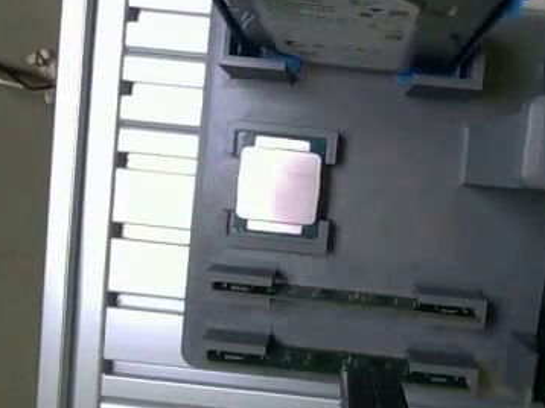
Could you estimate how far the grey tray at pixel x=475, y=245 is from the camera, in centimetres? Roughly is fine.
~31 centimetres
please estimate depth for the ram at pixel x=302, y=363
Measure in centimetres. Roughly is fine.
~31 centimetres
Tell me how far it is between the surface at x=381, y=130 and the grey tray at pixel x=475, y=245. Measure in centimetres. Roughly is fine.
~8 centimetres
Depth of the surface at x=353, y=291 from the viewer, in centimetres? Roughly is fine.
~32 centimetres
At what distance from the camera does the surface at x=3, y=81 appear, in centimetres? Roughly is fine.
~121 centimetres
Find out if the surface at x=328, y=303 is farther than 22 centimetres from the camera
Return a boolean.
true
